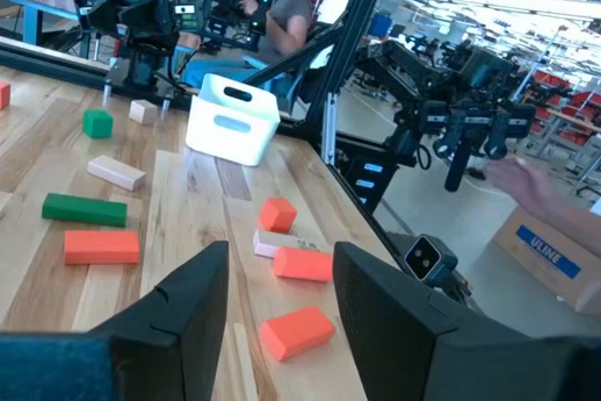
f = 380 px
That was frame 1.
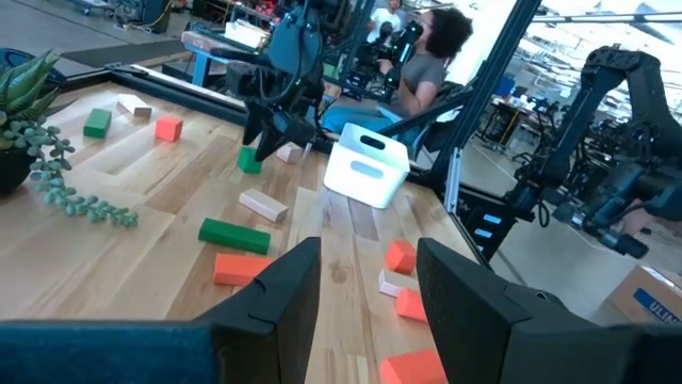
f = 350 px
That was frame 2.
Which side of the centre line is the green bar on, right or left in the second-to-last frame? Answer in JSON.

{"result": "left"}

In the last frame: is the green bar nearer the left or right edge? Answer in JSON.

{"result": "left"}

